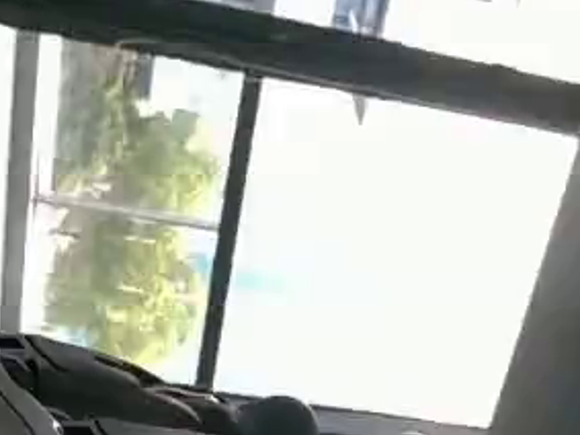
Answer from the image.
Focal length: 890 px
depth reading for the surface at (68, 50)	225 cm
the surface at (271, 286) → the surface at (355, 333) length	27 cm
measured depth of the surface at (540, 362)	224 cm
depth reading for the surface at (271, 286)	241 cm
